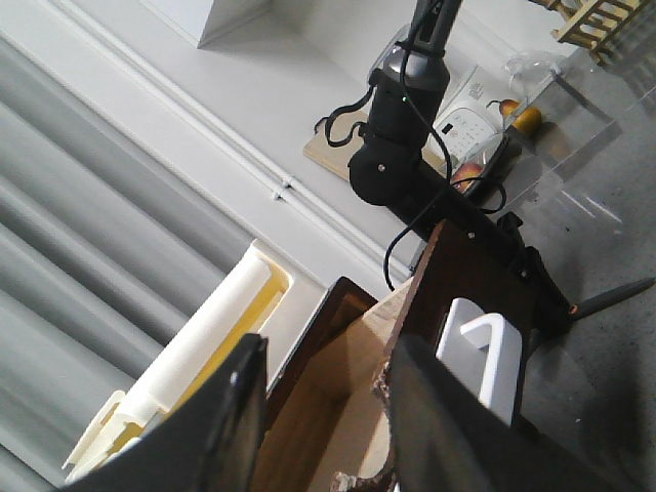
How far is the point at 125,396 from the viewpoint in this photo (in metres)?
0.317

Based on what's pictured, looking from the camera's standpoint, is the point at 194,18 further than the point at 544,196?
Yes

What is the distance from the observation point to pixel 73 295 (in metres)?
0.802

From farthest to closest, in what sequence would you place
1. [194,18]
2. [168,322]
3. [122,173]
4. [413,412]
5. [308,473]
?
1. [194,18]
2. [122,173]
3. [168,322]
4. [308,473]
5. [413,412]

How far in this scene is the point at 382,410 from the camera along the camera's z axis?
1.217 feet

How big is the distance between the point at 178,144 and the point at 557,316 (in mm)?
824

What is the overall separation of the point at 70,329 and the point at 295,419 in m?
0.516

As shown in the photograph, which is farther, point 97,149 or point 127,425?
point 97,149

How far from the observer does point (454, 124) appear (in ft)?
3.790

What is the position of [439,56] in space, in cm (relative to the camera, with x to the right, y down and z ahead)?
(8.8, -13.3, 40.2)

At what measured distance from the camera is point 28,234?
85.8 cm

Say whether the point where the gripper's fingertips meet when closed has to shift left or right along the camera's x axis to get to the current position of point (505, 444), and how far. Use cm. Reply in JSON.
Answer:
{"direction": "right", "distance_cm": 2.5}

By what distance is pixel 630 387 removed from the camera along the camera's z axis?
0.370 metres

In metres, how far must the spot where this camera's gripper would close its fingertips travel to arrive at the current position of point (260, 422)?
0.019

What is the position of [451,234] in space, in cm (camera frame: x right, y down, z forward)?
(7.8, 0.6, 31.9)

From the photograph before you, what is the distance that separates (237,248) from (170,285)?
0.149 metres

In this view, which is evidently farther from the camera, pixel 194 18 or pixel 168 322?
pixel 194 18

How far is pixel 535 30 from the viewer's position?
1304mm

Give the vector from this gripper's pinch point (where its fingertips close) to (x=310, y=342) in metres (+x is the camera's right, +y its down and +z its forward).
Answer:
(-0.013, 0.051, 0.246)

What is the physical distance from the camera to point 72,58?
41.23 inches

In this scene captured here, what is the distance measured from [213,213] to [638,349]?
0.801 metres

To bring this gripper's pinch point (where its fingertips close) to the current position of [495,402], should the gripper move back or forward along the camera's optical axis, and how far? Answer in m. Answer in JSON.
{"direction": "forward", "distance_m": 0.091}

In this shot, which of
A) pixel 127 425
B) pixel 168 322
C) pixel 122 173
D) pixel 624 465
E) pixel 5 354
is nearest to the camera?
pixel 127 425

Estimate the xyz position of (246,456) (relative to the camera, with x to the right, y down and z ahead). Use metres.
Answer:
(-0.016, 0.046, 0.101)

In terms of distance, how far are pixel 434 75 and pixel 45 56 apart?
924 mm

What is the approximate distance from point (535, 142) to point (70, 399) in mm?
909

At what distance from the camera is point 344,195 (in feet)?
3.913
